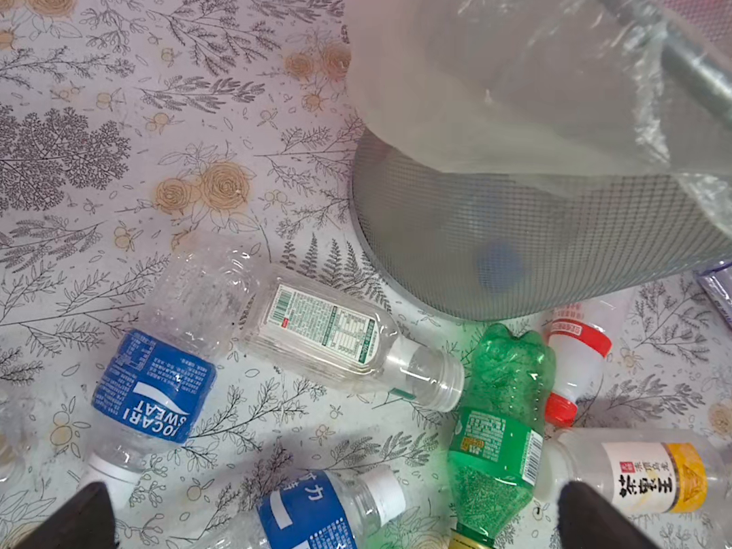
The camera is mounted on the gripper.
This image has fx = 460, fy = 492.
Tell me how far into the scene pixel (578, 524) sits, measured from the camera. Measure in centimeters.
9.1 cm
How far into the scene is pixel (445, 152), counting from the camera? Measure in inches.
7.4 in
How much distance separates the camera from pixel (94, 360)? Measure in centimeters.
31.4 cm
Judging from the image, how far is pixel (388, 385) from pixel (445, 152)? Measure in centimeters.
18.6 cm
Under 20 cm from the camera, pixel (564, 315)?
no
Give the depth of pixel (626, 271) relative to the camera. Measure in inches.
9.6 in
